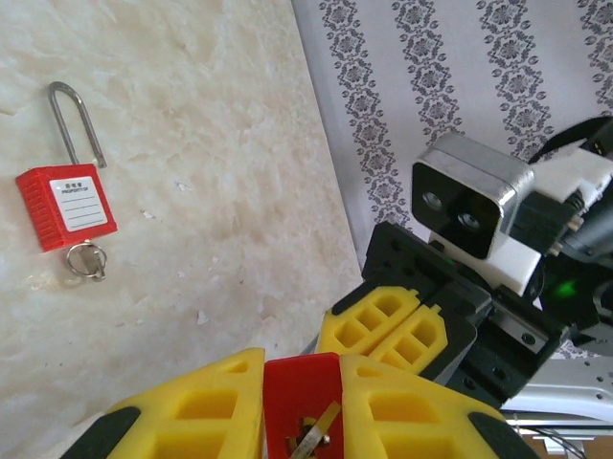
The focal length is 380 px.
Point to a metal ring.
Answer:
[86, 260]

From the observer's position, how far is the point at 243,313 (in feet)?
1.227

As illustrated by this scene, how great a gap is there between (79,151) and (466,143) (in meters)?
0.237

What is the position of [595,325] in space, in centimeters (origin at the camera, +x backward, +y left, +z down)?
(-22.8, -18.1, 5.7)

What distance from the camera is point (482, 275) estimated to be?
18.7cm

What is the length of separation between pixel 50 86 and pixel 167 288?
0.157 metres

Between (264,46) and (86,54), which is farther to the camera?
(264,46)

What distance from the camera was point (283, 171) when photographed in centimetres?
52.0

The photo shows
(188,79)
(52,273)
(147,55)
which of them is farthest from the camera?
(188,79)

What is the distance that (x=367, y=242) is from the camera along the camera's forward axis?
2.592 ft

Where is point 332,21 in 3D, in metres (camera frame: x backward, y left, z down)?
(-0.742, -0.065, -0.419)

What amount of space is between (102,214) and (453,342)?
209 mm

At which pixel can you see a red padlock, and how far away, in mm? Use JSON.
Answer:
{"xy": [301, 392], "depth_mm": 79}

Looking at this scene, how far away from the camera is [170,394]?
6.9 cm

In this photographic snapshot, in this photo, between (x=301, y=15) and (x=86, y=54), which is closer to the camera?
(x=86, y=54)

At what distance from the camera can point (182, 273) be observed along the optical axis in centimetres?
31.0

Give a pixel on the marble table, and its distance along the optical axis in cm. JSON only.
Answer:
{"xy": [211, 143], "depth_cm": 38.5}

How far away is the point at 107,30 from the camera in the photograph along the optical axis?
292mm

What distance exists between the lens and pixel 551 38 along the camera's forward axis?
0.610 metres

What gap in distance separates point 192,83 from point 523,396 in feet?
1.549

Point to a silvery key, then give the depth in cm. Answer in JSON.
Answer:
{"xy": [316, 432], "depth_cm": 7.8}
